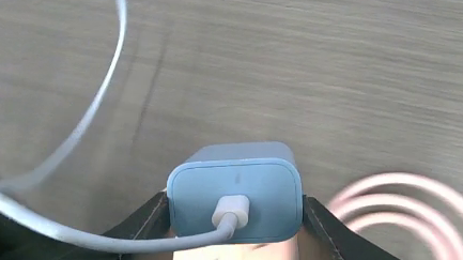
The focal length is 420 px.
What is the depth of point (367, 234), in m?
0.271
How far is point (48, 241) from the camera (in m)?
0.210
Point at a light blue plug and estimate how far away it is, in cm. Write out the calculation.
Location: (257, 170)
Opposite edges: (167, 192), (302, 192)
Size in pixels = 302 - 167 = 135 px
Physical size ≈ 4.2 cm
Depth = focal length · physical size / size in pixels = 420 · 4.2 / 135 = 13.1 cm
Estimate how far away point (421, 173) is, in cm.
27.0
